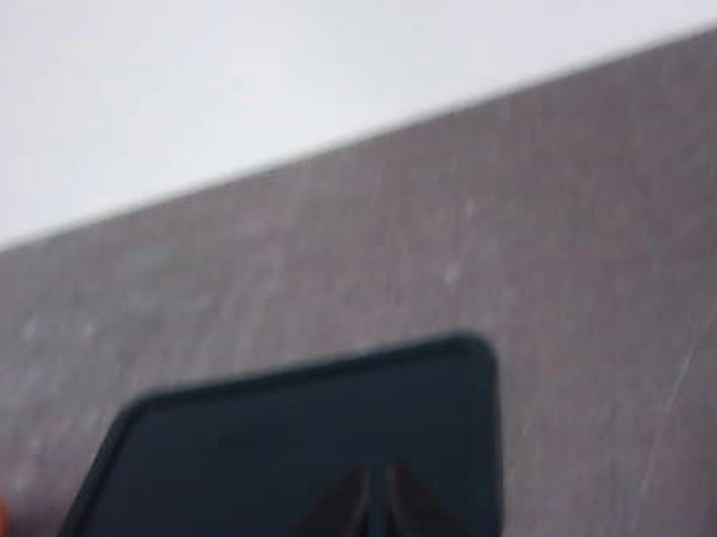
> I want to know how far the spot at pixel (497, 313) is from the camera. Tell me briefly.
It's roughly 46.1cm from the lens.
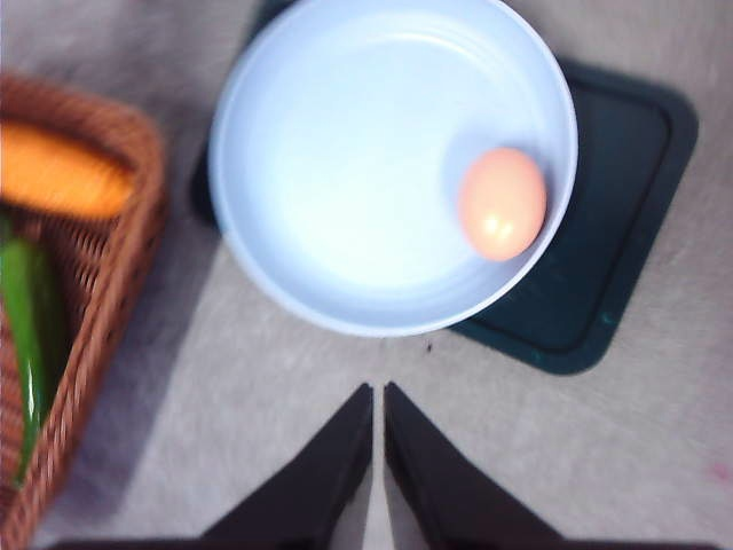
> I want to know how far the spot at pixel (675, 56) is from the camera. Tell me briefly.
It's roughly 28.4cm from the lens.
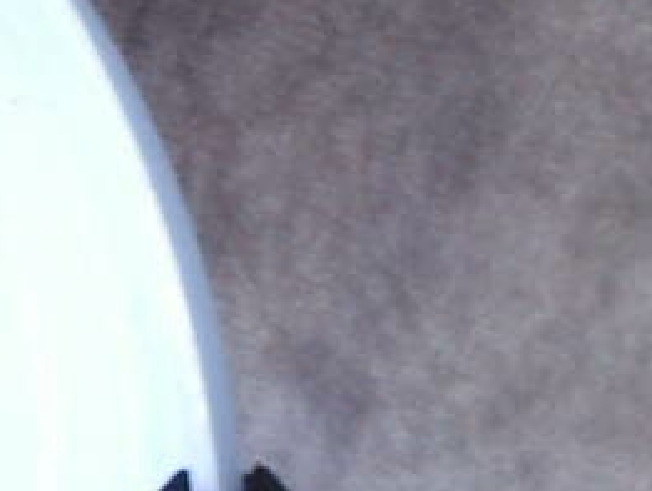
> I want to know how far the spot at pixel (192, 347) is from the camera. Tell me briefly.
It's roughly 10.3cm from the lens.
